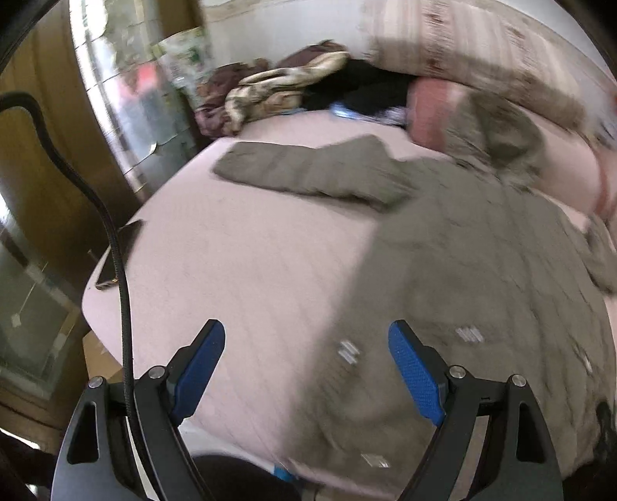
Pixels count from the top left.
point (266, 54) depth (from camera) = 0.74 m
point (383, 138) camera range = 0.52 m
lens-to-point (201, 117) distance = 0.60 m
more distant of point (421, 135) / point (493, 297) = point (421, 135)
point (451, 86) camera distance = 0.46 m
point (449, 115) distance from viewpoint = 0.41 m
